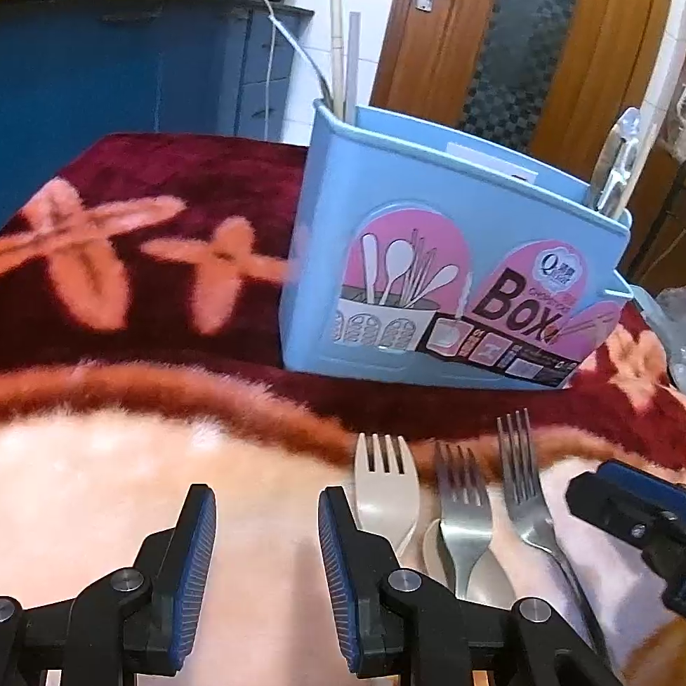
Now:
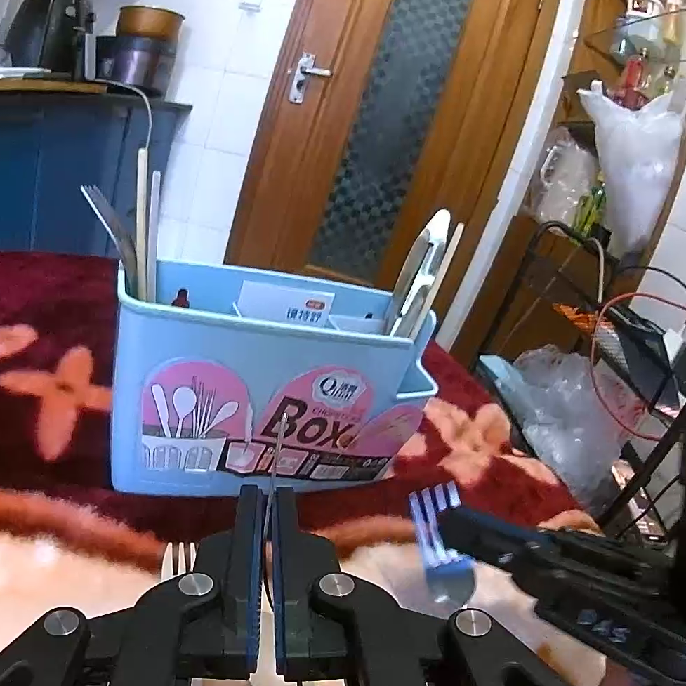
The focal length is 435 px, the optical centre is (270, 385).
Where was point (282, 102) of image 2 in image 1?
[410, 9]
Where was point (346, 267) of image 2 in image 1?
hidden
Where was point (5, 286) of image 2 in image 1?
[141, 162]
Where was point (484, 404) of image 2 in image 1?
[643, 330]
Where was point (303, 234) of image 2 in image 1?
hidden
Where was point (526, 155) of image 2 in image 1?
[660, 88]
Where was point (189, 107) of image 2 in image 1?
[311, 13]
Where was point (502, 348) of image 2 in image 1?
[643, 281]
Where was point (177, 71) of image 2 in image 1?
out of view
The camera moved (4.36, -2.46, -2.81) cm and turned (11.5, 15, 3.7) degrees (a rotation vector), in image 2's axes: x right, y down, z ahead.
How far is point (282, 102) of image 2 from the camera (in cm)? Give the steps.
In image 1: (410, 9)
Lens distortion: too large to triangulate
Depth by eye ≈ 118.1 cm
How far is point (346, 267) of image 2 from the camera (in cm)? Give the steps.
In image 1: hidden, so can't triangulate
Depth by eye ≈ 150.1 cm
